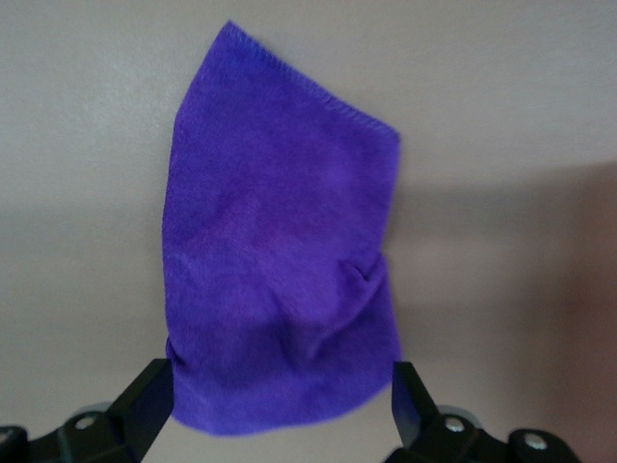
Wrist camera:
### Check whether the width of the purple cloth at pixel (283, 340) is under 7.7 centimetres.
no

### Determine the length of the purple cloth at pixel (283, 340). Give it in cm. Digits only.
21

